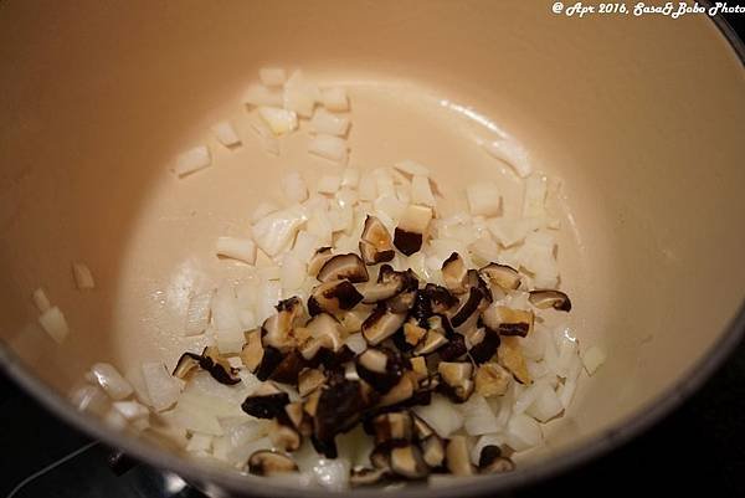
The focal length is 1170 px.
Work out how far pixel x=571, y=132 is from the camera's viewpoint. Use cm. 40.1
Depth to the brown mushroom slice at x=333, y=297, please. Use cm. 33.8
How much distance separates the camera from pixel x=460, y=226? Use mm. 381
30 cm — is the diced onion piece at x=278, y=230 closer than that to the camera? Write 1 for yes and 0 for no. 0
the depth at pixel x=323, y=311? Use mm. 340
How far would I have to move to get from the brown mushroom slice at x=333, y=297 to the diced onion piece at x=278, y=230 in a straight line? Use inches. 1.9
